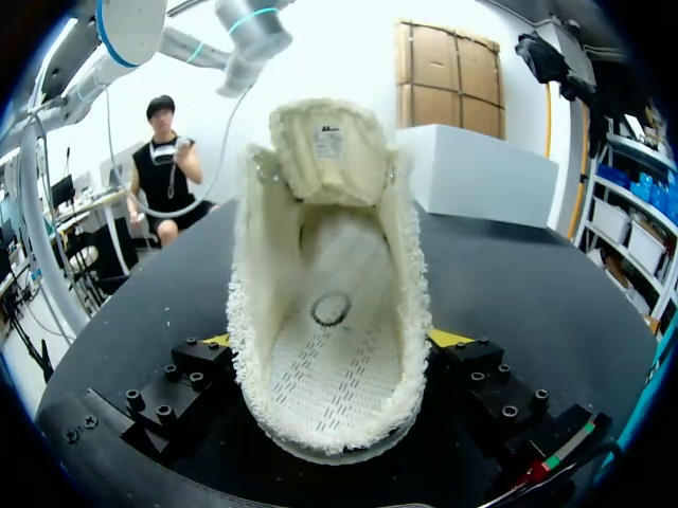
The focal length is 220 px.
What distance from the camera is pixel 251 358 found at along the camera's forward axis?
68 millimetres

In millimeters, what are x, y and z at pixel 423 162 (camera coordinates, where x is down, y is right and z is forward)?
(-157, 148, 355)

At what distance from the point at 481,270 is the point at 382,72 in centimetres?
153.6

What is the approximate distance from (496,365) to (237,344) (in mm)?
98

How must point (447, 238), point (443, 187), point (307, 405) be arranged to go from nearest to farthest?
point (307, 405) → point (447, 238) → point (443, 187)

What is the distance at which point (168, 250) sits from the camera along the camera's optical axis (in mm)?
218

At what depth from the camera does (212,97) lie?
3.985 feet

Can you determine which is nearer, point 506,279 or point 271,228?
point 271,228

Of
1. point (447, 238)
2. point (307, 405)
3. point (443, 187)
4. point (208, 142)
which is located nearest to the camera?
point (307, 405)

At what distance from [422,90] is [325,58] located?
668 mm

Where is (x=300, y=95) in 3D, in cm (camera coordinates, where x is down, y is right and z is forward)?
(-103.8, -26.0, 122.3)

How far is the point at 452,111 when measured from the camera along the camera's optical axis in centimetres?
110.7

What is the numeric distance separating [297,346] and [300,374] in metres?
0.02

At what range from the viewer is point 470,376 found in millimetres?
61

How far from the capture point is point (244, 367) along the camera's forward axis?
6.5 cm

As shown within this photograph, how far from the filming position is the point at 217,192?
5.170 feet

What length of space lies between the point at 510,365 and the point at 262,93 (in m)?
1.74

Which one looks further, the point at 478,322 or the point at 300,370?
the point at 478,322

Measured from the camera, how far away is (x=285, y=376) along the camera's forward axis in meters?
0.09

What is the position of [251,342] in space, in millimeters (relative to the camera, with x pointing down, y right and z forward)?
(32, -31, 71)

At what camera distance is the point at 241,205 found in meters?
0.10

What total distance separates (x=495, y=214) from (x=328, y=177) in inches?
12.90

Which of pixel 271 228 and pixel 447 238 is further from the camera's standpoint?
pixel 447 238
